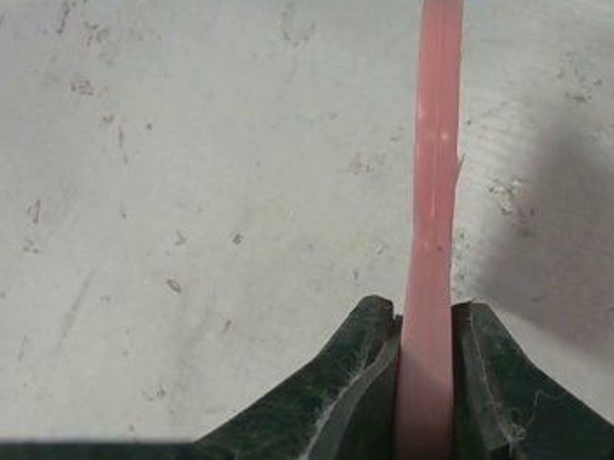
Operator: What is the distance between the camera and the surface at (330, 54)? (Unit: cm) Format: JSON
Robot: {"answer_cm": 37.6}
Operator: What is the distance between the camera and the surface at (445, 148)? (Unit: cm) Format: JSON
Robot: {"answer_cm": 16.7}
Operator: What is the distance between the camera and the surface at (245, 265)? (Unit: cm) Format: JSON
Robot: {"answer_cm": 38.2}
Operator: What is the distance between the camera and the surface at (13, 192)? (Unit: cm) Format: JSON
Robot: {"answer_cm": 49.2}
